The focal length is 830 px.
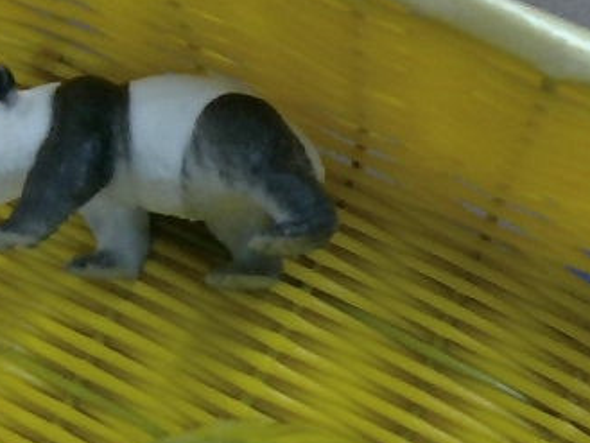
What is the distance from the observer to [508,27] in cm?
13.9

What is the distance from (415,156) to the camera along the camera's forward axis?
0.197m

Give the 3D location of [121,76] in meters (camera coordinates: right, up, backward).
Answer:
(-0.048, 0.040, -0.232)

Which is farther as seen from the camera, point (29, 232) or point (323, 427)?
point (323, 427)

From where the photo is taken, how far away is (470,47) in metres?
0.146

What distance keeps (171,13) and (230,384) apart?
0.303 feet

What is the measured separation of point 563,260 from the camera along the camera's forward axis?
0.207m

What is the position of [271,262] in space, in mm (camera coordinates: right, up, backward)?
(-5, -10, -200)

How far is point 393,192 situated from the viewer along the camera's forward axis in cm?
21.7

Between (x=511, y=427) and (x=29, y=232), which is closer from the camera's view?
(x=29, y=232)

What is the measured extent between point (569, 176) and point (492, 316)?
0.174 ft

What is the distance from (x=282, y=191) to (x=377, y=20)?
0.140ft

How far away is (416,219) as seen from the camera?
0.217 metres

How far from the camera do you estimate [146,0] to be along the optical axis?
18.8 centimetres

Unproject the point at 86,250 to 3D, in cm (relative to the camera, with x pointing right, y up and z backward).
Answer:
(-5.4, -0.7, -21.9)

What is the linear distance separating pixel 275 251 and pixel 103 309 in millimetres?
62

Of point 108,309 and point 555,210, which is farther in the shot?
point 108,309

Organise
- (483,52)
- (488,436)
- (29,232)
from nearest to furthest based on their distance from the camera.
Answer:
(483,52) < (29,232) < (488,436)

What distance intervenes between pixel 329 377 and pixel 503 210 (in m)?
0.061

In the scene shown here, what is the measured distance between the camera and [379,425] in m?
0.208

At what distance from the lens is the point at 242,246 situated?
0.197 meters

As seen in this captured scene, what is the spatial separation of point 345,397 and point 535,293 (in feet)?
0.184

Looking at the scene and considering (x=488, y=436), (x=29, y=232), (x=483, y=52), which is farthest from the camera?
(x=488, y=436)
